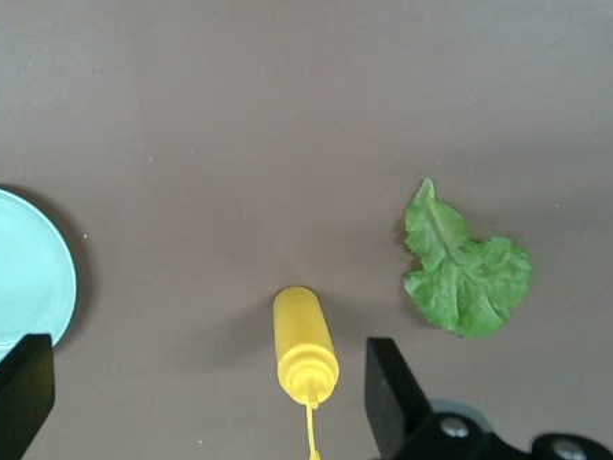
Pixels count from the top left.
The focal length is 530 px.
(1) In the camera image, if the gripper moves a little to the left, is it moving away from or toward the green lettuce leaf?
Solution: away from
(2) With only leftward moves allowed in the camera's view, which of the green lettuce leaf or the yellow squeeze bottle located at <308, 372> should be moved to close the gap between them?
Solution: the green lettuce leaf
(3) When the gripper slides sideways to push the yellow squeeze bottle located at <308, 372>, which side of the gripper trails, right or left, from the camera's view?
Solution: left
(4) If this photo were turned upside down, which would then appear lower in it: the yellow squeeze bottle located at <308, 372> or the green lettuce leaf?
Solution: the green lettuce leaf
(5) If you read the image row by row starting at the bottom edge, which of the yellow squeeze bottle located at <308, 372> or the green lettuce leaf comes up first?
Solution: the yellow squeeze bottle
